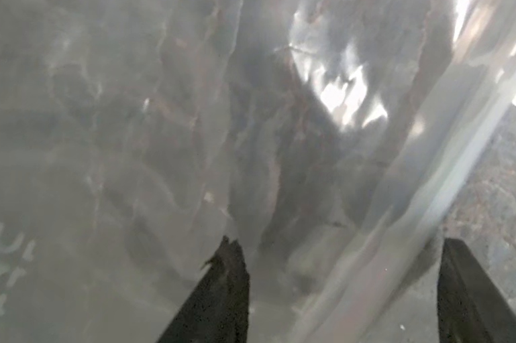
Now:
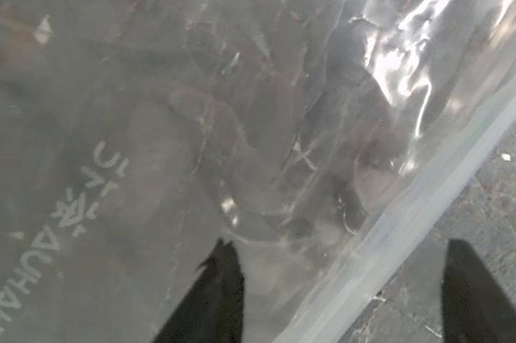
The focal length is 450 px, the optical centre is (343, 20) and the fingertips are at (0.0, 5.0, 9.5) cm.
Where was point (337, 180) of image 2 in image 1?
[283, 235]
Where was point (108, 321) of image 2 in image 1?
out of view
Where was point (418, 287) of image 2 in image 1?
[376, 337]
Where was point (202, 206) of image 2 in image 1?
[132, 283]
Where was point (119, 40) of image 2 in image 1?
out of view
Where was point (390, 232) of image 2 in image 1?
[349, 285]
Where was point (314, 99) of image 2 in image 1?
[220, 140]
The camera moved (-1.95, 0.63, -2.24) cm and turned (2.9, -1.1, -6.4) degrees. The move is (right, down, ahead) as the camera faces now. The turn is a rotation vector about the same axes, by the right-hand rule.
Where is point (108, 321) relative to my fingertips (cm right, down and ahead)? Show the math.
In image 1: out of view, so can't triangulate
Estimated depth ~ 13.3 cm
Right of the camera ~ -7.0 cm
Down from the camera ~ 8.4 cm
Offset = (right, down, depth) - fingertips = (-7.0, 8.4, 13.3) - (0.0, 5.0, 9.5) = (-7.0, 3.4, 3.8) cm
Between the fingers? no
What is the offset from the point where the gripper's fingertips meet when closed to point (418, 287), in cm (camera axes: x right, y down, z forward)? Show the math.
In image 1: (376, 337)
Lens distortion: small
Corrected for the turn = (376, 337) rotated by (-2.9, 1.1, 6.4) degrees = (348, 375)
Parallax in y = 375 - 287 = 88 px
Pixels from centre = 375 - 20 = 355 px
Depth = (focal length * move down - pixels from centre * move ahead) / parallax = (450 * 0.63 - 355 * (-2.24)) / 88 = (283.5 - (-795.2)) / 88 = 1078.7 / 88 = 12.3 cm
Right of the camera ~ 2.1 cm
Down from the camera ~ 6.9 cm
Offset = (right, down, depth) - fingertips = (2.1, 6.9, 12.3) - (0.0, 5.0, 9.5) = (2.1, 1.9, 2.8) cm
Between the fingers? no
